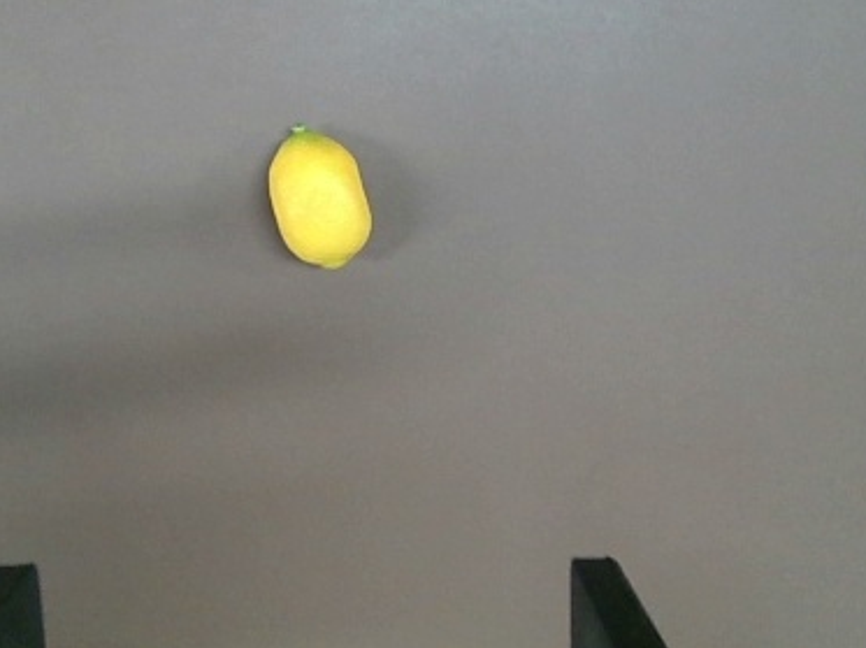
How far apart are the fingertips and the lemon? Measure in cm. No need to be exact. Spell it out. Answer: Forty centimetres
